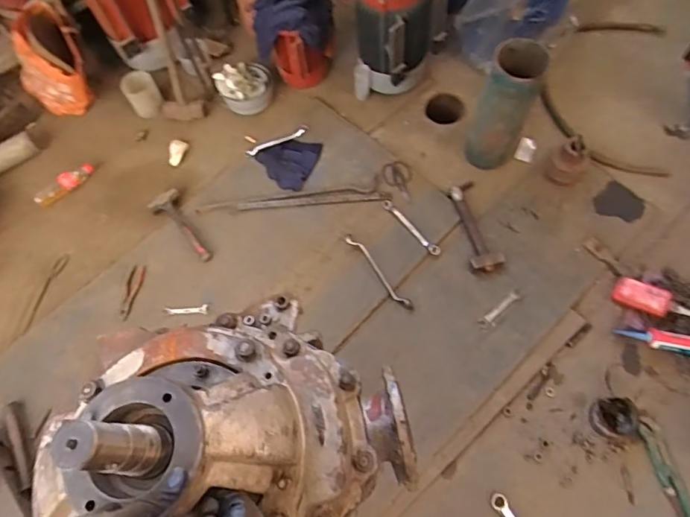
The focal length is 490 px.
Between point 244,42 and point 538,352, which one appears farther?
point 244,42

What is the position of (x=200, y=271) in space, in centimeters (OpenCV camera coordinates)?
(-46.7, 4.2, 159.7)

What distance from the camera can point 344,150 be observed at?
174.4 centimetres

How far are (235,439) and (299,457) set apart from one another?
0.11 m

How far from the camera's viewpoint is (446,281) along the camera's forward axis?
1.53 m

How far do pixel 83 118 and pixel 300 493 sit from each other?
187.4 centimetres

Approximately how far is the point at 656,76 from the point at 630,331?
0.95 metres

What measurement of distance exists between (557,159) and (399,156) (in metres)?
0.52

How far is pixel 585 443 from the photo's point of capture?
1.31m

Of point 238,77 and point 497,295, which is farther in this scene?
point 238,77

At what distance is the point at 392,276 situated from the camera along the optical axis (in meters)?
1.54

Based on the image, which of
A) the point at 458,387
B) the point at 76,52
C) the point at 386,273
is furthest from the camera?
the point at 76,52

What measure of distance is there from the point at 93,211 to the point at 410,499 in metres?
1.38

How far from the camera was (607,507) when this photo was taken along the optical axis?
1257 mm

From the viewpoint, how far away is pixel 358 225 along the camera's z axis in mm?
1614

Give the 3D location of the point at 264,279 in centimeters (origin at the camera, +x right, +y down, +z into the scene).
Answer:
(-25.7, 6.8, 156.8)

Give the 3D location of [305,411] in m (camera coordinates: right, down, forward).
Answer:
(-0.054, 0.212, 0.684)

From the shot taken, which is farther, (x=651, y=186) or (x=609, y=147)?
(x=609, y=147)

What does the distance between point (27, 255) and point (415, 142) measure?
138.0 centimetres

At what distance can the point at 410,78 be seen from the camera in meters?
1.81

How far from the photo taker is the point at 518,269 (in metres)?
1.51

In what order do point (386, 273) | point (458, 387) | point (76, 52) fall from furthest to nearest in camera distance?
point (76, 52)
point (386, 273)
point (458, 387)

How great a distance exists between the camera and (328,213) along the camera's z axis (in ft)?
5.36
